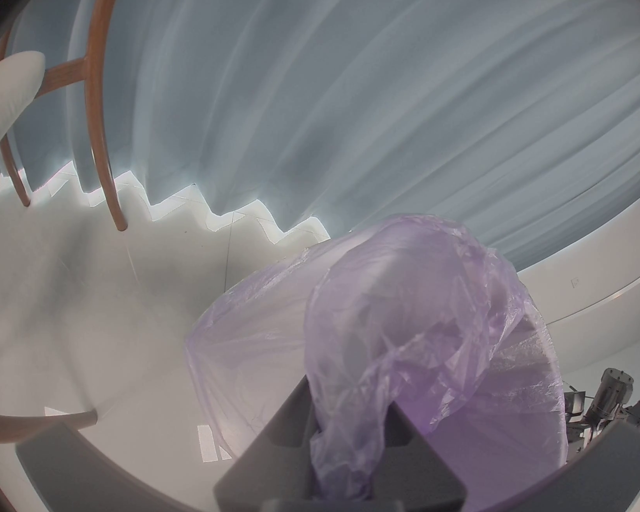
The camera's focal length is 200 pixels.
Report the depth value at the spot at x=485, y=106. 0.337 m.
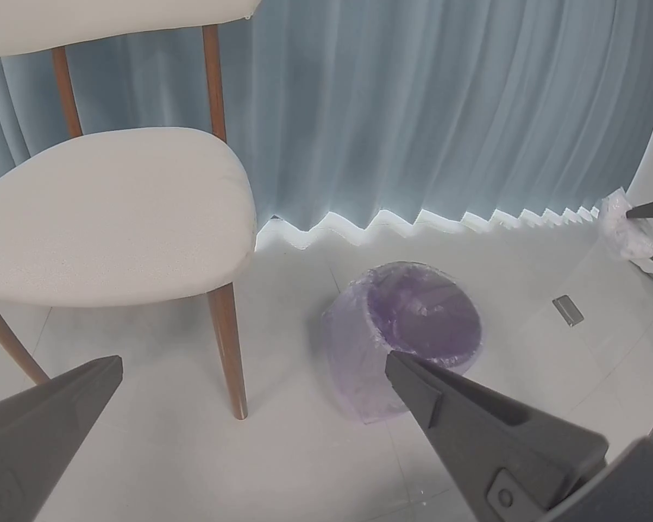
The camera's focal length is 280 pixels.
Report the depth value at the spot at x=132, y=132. 0.371 m.
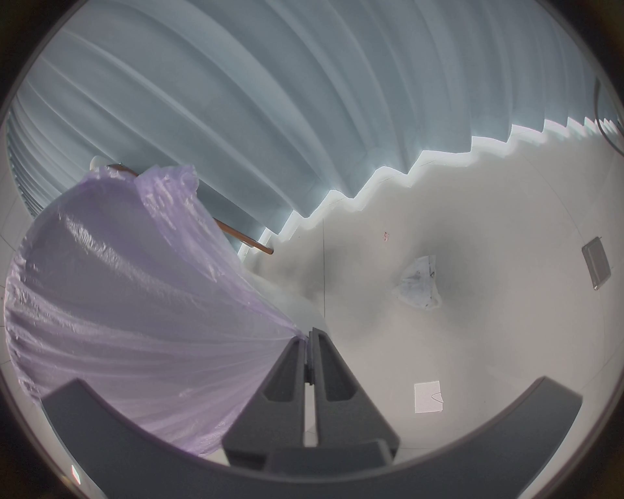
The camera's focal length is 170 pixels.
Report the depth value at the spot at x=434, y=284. 0.312 m.
